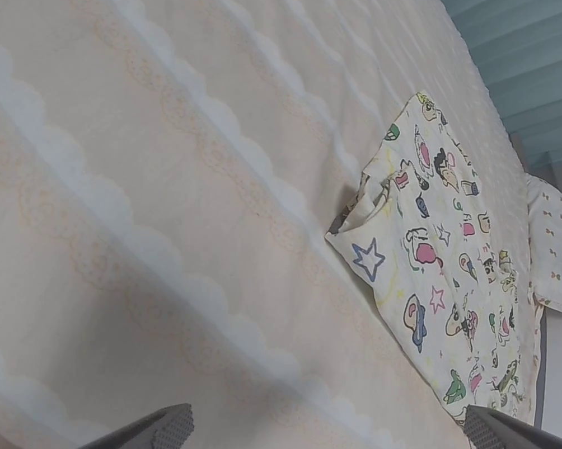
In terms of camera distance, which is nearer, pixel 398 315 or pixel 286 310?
pixel 286 310

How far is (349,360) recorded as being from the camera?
0.173 metres

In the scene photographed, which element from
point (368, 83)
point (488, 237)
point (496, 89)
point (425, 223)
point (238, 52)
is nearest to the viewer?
point (238, 52)

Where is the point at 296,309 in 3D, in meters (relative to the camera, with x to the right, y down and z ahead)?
(0.008, 0.048, 0.159)

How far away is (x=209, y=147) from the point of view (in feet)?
0.494

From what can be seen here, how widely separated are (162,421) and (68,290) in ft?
0.198

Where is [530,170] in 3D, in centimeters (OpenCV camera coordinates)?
(145.6, -38.4, 135.2)

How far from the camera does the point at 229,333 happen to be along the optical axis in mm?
132

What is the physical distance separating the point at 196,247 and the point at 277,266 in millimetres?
47

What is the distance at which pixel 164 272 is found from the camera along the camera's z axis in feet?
0.401

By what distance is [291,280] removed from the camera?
16.2 centimetres

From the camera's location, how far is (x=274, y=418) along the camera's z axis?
0.132m

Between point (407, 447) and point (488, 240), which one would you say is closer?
point (407, 447)

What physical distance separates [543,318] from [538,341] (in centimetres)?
15.1

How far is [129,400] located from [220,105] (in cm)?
15.2

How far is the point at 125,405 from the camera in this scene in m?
0.097

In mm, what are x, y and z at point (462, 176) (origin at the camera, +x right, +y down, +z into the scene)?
(260, -78, 376)

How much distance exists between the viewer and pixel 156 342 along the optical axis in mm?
112

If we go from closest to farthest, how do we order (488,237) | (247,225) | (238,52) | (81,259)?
(81,259), (247,225), (238,52), (488,237)

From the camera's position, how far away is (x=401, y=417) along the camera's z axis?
0.191 meters

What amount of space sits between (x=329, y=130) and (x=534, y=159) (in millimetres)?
1888

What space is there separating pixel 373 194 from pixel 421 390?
186mm
